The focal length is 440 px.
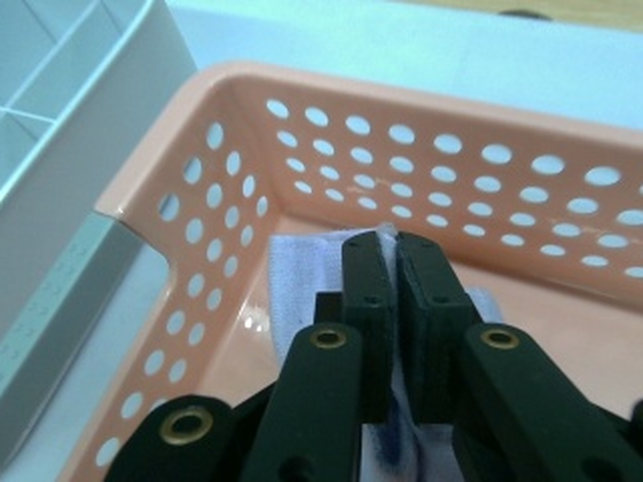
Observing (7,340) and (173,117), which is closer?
(7,340)

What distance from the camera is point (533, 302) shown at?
0.172 metres

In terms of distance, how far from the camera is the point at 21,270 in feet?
0.514

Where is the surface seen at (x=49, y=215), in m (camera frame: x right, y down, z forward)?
(-0.097, -0.009, 0.162)

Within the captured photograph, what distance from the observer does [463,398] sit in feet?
0.234

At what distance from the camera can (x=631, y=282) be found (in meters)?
0.154

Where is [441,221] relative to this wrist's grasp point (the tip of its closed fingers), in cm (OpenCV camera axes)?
(3.2, -1.4, 6.0)

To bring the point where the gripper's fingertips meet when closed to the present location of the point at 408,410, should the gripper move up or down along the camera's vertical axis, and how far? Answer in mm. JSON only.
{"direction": "down", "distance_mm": 26}

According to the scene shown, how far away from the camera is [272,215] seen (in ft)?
0.662

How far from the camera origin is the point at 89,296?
0.125 meters

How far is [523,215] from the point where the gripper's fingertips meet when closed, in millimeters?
67

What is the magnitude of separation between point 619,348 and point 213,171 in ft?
0.542

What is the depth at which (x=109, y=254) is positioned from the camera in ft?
0.419

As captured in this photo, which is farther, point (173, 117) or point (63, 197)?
point (63, 197)

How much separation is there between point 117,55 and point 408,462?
0.170 meters

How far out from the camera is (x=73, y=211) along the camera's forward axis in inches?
6.79

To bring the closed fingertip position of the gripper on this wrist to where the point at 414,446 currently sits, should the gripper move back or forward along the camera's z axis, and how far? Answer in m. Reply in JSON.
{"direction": "back", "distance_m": 0.028}

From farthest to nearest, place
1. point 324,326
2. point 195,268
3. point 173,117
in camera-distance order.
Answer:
1. point 195,268
2. point 173,117
3. point 324,326

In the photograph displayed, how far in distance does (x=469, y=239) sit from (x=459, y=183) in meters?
0.035

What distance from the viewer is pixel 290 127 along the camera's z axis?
158mm

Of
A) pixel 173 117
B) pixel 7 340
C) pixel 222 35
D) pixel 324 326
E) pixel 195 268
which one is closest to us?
pixel 324 326

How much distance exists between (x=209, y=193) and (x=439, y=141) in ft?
0.266

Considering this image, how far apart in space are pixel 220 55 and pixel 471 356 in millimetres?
265

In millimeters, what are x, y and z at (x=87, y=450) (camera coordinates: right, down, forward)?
(-70, 63, 135)

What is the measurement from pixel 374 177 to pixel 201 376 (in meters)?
0.107

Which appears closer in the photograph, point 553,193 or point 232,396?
point 553,193

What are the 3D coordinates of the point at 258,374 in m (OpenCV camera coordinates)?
(-0.026, 0.055, 0.181)
